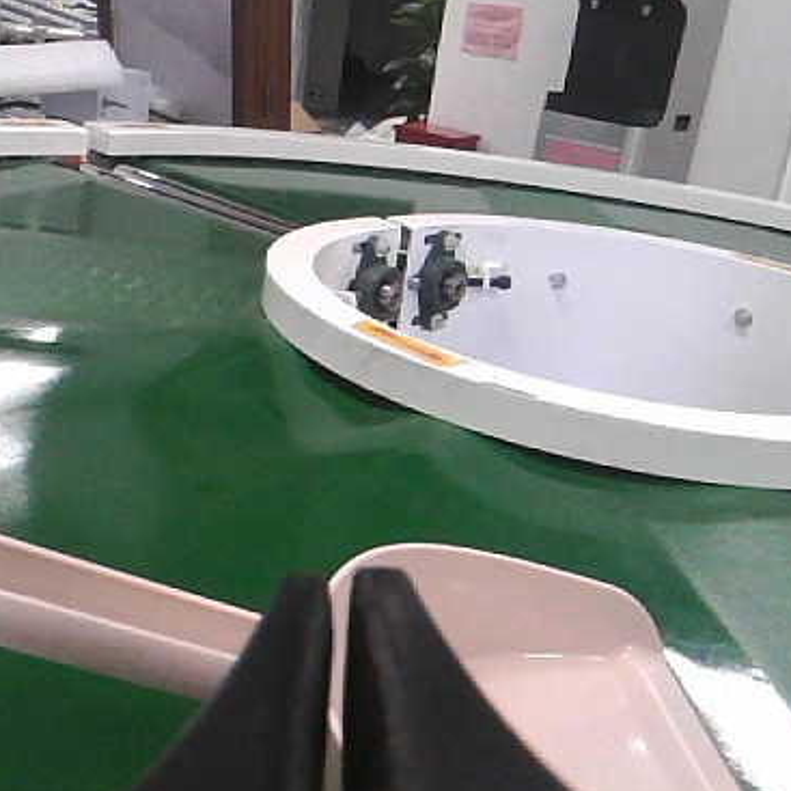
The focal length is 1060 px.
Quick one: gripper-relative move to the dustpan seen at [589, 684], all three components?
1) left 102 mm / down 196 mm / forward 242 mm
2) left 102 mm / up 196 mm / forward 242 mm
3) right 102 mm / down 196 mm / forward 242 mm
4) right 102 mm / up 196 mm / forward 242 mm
3
